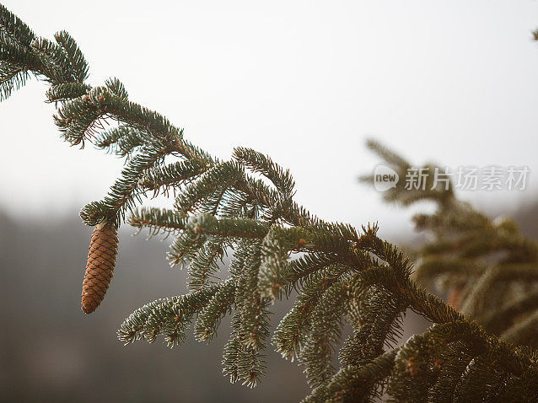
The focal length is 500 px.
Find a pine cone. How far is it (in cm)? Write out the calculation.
Position in the image: (99, 265)
Edges: (88, 313), (109, 223)
Apparent size = sqrt((109 - 88)^2 + (313 - 223)^2) = 92 px
True size: about 11.7 cm
Distance = focal length * true size / apparent size = 500 * 11.7 / 92 = 63.6 cm
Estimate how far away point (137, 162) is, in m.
0.661
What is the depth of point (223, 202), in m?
0.686
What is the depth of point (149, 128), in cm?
68.0
